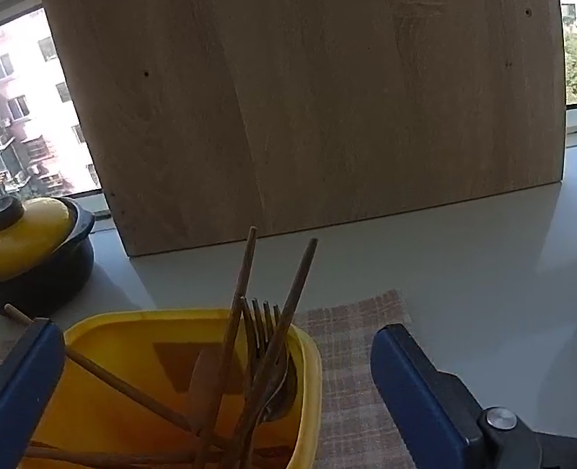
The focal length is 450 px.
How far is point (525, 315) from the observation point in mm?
352

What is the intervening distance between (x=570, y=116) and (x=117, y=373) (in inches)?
26.91

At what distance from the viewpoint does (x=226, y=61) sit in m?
0.407

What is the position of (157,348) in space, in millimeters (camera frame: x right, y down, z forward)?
(-74, 68, 245)

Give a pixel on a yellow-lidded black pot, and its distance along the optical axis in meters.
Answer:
(27, 252), 0.408 meters

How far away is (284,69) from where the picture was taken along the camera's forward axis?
41.4 centimetres

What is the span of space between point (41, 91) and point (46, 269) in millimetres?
279

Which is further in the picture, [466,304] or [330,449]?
[466,304]

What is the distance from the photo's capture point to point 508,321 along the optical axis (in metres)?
0.353

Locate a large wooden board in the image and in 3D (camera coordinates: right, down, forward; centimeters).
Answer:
(304, 40), at (2.0, -18.5, 40.0)

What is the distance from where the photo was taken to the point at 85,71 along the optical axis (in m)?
0.401

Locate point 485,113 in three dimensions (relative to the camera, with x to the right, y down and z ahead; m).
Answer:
(0.220, -0.126, 0.442)

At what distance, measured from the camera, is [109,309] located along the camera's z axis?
448 mm

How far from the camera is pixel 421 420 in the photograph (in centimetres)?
9.2

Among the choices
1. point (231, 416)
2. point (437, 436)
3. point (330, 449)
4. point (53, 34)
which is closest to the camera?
point (437, 436)

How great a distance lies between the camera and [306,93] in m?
0.426

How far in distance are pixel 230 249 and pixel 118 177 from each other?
15.0 cm

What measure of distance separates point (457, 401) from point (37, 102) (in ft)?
2.062

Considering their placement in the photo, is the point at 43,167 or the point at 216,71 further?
the point at 43,167
